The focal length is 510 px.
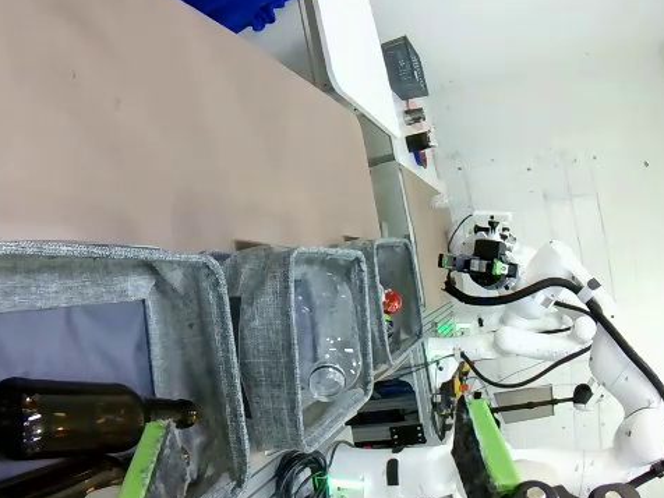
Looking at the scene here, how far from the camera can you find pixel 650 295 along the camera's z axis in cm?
286.9

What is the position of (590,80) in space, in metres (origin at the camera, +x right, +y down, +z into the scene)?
(1.766, -1.173, 3.016)

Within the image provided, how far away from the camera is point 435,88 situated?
3.461 meters

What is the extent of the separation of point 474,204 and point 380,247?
2.502 metres

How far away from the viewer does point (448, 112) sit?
3.437m

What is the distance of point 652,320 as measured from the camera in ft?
9.388

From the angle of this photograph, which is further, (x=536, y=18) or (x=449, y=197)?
(x=449, y=197)

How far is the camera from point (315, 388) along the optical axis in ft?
2.307

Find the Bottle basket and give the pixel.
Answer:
[194, 325]

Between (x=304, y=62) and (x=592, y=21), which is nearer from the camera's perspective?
(x=304, y=62)

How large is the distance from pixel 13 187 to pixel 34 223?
0.034 meters

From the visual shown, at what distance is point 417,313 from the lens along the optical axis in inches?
42.09

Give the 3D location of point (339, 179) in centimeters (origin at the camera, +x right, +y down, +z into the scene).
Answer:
(1.6, -13.8, 99.4)

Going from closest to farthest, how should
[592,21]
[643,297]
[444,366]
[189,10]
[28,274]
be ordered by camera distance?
[28,274]
[189,10]
[444,366]
[592,21]
[643,297]

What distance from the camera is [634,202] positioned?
291.4cm

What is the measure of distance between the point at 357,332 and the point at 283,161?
0.287 m

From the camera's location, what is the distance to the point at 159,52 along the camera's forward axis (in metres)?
0.531

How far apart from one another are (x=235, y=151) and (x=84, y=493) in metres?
0.469
